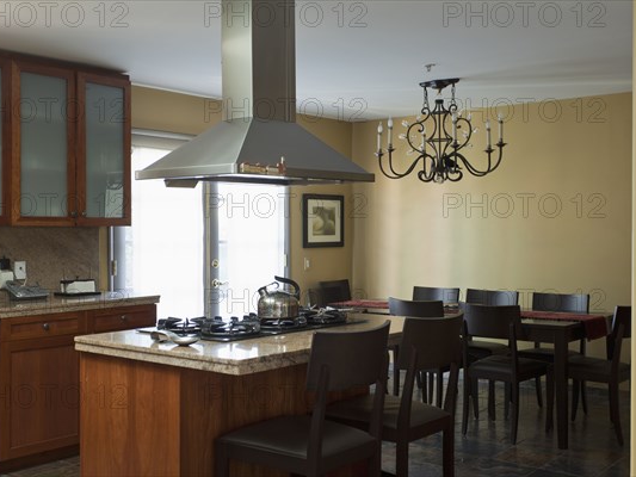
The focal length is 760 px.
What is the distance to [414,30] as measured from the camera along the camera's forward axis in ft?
14.5

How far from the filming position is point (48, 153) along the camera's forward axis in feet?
16.4

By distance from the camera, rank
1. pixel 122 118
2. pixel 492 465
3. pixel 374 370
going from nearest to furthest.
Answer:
pixel 374 370 → pixel 492 465 → pixel 122 118

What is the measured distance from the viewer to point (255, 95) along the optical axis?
11.9ft

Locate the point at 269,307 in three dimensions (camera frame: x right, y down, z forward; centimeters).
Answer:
(-24, 34, 373)

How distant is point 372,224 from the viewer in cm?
806

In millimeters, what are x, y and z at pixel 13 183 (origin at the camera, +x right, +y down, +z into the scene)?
(-1911, -349, 4781)

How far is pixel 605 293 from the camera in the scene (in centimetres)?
650

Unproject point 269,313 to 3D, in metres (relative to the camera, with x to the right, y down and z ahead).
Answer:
(-0.24, 0.37, 3.73)

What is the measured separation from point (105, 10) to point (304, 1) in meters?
1.05

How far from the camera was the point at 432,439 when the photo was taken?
504 cm

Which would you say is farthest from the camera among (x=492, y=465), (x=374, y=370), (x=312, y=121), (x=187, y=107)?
(x=312, y=121)

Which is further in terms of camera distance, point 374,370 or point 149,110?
point 149,110

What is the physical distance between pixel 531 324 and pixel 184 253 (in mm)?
2878

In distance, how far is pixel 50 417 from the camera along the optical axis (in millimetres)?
4596

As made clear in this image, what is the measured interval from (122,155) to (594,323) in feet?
11.4

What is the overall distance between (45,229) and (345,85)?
2.54 metres

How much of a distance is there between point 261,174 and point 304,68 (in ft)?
7.69

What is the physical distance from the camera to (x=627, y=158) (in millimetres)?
6357

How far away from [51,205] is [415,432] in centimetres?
300

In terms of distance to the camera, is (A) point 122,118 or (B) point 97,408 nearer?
(B) point 97,408

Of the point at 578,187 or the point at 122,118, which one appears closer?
the point at 122,118

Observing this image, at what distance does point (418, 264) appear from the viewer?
769 cm
